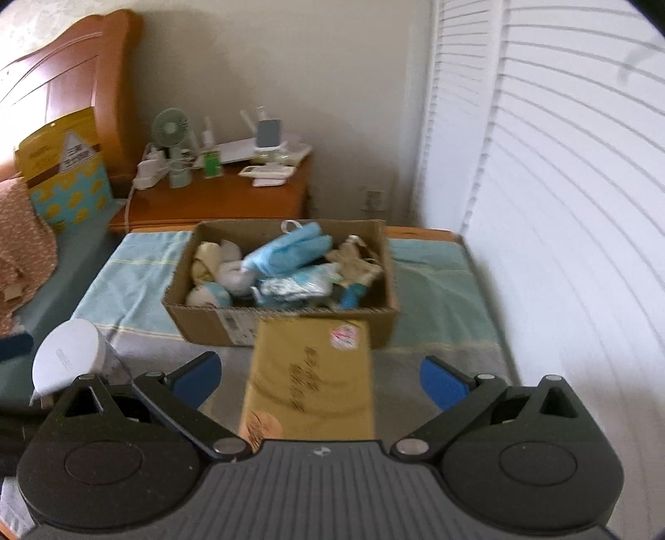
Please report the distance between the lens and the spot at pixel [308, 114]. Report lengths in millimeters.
820 millimeters
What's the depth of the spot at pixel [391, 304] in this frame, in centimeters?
29.1 centimeters
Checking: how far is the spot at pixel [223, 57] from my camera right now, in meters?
0.691 meters
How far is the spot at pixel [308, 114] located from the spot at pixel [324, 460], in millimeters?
939 millimeters
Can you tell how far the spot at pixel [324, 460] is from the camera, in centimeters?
5.3 centimeters
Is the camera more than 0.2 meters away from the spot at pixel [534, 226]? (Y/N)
Y
